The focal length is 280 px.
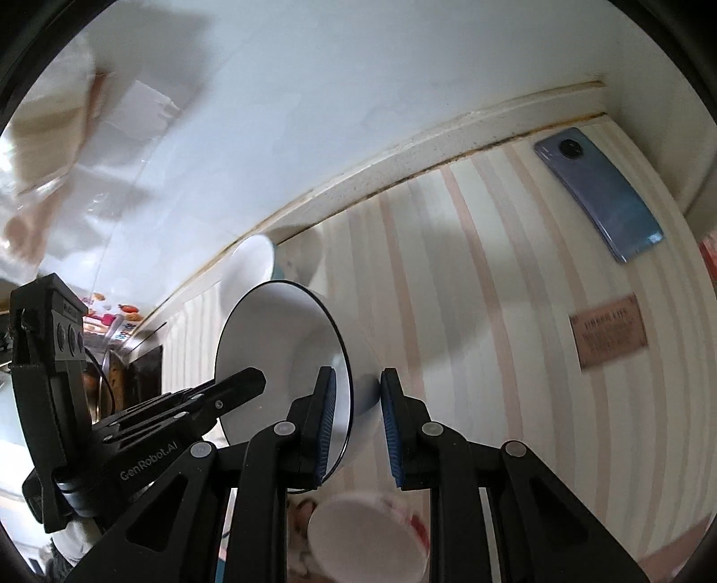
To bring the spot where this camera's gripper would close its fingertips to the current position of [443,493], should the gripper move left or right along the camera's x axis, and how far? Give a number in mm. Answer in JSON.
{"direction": "right", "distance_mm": 19}

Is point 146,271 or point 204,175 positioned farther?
point 146,271

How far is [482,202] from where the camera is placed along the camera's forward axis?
24.3 centimetres

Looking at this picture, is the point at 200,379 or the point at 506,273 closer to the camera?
the point at 506,273

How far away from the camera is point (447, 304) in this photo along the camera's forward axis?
241 mm

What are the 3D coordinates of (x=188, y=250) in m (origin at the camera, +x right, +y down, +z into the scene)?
(-0.274, -0.090, 0.388)

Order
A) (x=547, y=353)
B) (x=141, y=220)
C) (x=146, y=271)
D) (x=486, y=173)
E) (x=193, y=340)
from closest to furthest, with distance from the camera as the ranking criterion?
(x=547, y=353) < (x=486, y=173) < (x=141, y=220) < (x=146, y=271) < (x=193, y=340)

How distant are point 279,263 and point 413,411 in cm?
25.1

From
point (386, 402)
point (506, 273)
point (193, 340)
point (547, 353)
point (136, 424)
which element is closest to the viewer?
point (386, 402)

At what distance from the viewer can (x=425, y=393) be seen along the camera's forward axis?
231 millimetres

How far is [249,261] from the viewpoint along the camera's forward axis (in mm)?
352

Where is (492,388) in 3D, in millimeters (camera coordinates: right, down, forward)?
(111, 68, 200)

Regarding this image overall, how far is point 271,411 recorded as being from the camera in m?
0.175

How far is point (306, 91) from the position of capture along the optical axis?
0.639ft

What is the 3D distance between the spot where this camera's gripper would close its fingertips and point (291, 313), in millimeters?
61

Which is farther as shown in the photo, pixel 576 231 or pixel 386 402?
pixel 576 231

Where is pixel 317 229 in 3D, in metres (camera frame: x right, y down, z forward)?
(-0.051, -0.100, 0.357)

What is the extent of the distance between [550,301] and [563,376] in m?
0.063

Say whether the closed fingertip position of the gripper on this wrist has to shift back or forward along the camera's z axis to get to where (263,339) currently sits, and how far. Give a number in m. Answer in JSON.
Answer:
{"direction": "forward", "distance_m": 0.040}

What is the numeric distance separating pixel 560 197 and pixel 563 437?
213mm

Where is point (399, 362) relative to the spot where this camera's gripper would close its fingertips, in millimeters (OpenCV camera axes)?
(40, 17, 123)

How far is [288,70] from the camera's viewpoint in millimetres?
170

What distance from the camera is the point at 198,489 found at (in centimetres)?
4.9

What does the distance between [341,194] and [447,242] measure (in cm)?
14.4

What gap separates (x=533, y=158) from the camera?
8.61 inches

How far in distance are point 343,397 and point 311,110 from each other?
250 mm

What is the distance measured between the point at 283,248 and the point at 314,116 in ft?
0.663
